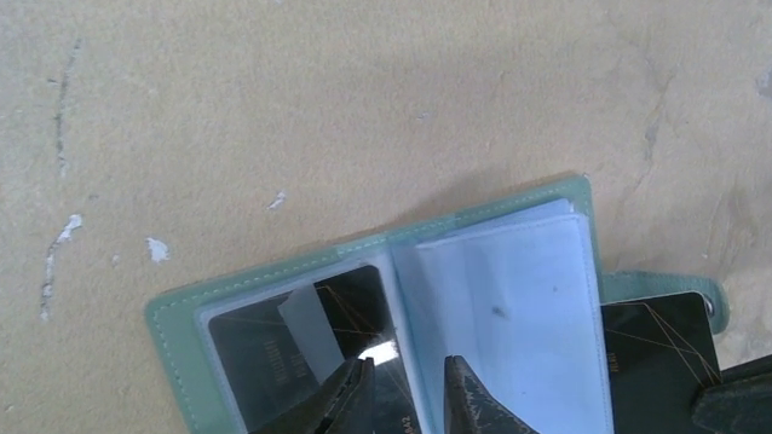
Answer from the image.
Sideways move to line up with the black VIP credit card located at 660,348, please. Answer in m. 0.082 m to the right, approximately.
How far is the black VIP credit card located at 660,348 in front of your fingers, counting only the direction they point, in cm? Approximately 1.8 cm.
